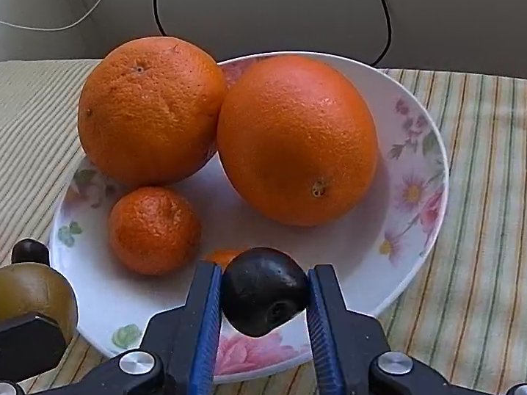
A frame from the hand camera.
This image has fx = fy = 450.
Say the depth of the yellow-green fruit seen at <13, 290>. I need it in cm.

~12 centimetres

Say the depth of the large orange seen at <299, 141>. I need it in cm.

~16 centimetres

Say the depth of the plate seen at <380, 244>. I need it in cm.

~16 centimetres

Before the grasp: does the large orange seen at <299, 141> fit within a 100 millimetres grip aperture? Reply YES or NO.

YES

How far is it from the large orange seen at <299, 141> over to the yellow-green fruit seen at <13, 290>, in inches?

~4 inches

